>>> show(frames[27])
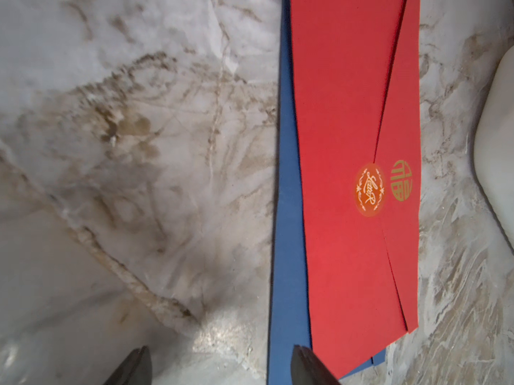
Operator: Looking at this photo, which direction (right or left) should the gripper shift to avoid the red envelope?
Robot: left
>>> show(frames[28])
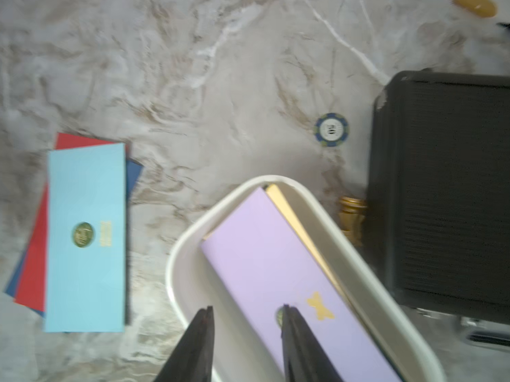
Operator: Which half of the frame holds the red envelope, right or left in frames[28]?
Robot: left
